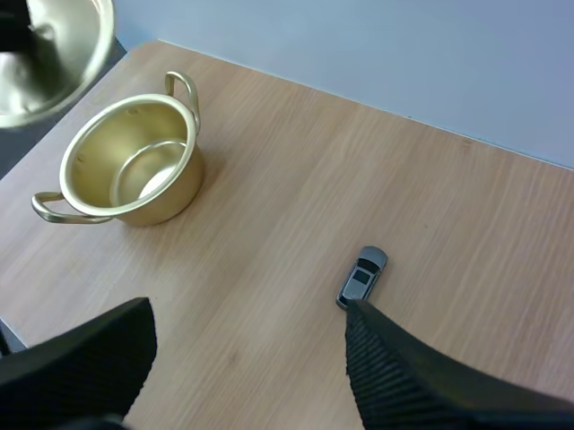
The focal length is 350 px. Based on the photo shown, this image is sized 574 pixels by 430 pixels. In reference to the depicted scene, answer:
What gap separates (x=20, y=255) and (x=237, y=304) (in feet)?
1.015

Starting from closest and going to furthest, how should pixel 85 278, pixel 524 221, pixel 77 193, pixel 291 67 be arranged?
pixel 524 221 → pixel 77 193 → pixel 85 278 → pixel 291 67

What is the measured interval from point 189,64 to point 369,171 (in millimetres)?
344

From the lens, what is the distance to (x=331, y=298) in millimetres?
333

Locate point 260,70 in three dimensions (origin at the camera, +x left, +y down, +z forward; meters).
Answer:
(0.041, -0.212, 0.494)

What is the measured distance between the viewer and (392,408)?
7.7 centimetres

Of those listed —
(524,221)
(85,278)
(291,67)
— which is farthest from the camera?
(291,67)

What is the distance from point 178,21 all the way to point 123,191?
10.59 inches

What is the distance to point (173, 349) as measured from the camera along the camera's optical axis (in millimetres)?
344

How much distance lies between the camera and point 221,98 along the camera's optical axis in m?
0.490

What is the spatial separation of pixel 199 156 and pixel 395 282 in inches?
10.18

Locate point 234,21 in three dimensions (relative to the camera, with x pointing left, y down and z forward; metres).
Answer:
(0.069, -0.249, 0.435)

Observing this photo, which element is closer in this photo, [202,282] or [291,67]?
[202,282]

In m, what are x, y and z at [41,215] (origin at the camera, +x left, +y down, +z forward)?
(0.245, -0.003, 0.340)

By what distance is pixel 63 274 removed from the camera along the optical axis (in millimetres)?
414

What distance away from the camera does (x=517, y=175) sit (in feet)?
1.138

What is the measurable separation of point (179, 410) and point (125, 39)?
65.5cm

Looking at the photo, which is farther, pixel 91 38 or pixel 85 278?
pixel 85 278

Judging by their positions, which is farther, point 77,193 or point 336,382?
point 77,193

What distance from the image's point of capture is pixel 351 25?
1.122 feet

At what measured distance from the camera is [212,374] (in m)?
0.326

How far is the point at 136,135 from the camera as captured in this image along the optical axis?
446 mm

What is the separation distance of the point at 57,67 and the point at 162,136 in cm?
18.0
